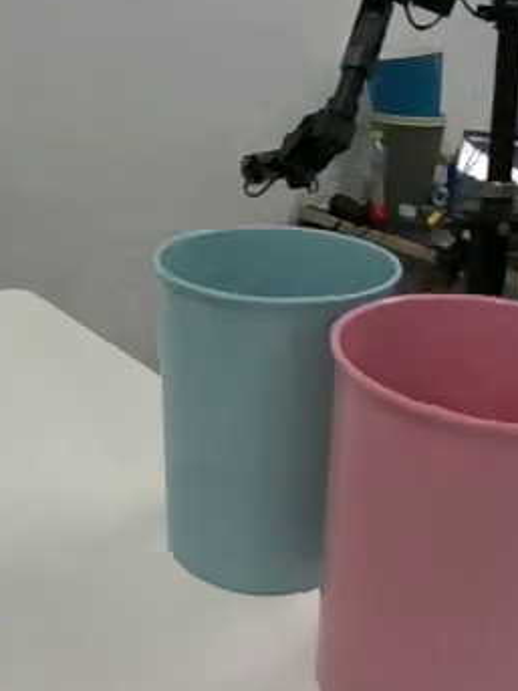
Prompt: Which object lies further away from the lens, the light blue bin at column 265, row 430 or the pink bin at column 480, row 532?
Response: The light blue bin

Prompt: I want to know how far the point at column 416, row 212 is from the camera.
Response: 2.073 meters

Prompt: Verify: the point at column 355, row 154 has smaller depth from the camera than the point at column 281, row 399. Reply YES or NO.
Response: NO

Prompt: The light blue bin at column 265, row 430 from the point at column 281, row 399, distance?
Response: 0.024 meters

